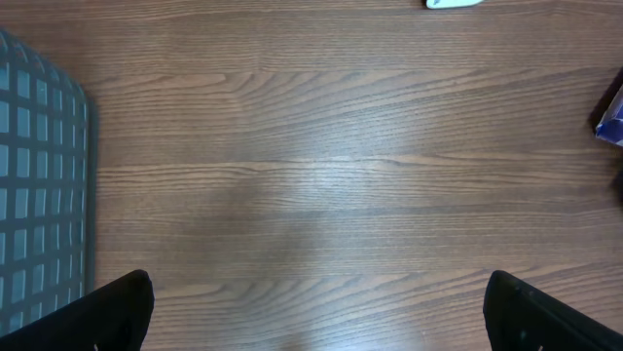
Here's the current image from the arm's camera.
Sideways, where's the grey gridded basket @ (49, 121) compared to the fingertips?
A. right by 0.276 metres
B. left by 0.276 metres
Answer:
B.
How far to go forward till I'm level with the grey gridded basket?
A. 0.136 metres
B. 0.248 metres
Answer:
B.
